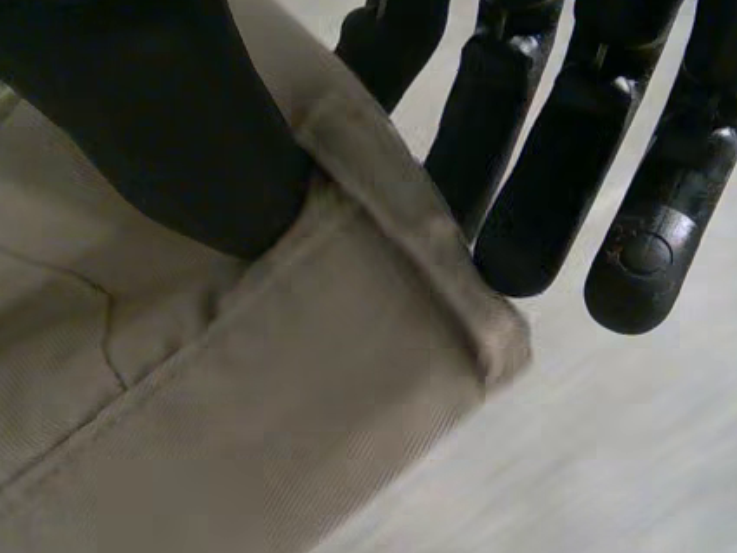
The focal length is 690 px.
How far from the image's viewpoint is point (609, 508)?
19.04 inches

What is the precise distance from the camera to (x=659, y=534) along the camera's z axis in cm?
47.5

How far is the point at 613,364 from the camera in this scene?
0.53 m

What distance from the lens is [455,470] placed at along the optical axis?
0.50 m

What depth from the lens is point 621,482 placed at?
491mm

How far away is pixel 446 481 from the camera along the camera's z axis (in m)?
0.49

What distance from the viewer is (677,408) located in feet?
1.69

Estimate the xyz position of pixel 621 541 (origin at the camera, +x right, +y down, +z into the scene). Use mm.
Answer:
(184, 194, 474)

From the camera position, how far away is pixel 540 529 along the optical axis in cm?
47.9
